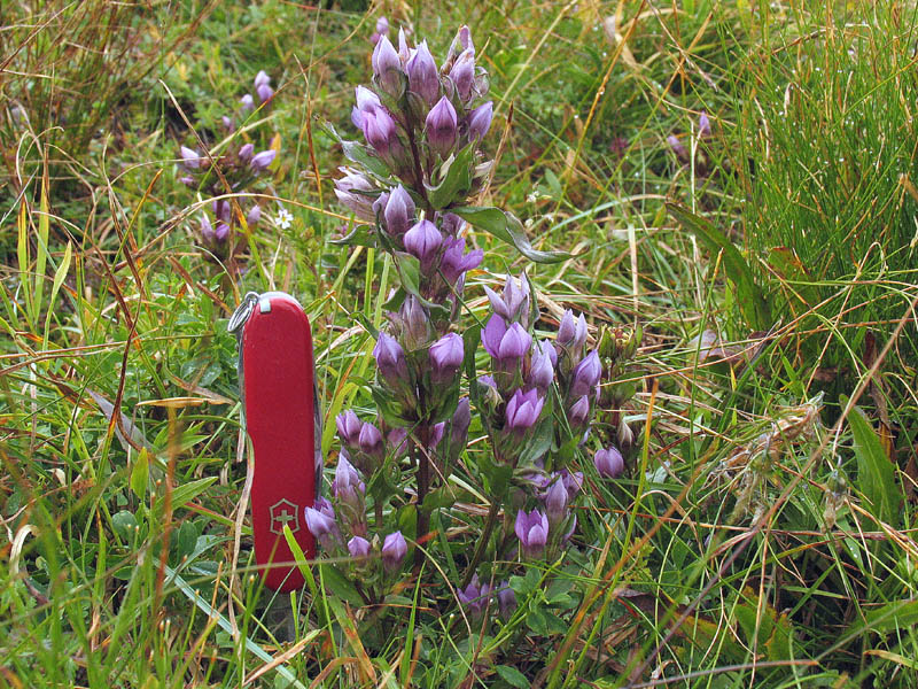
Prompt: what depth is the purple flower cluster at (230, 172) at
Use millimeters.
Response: Looks like 603 millimeters.

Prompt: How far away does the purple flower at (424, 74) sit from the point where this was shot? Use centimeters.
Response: 39 centimeters, roughly.

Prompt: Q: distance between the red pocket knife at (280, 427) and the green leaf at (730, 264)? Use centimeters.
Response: That's roughly 21 centimeters.

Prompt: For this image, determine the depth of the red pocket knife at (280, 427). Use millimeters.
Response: 424 millimeters.

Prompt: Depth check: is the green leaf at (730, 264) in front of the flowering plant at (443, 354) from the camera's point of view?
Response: No.

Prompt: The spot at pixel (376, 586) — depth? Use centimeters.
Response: About 42 centimeters.

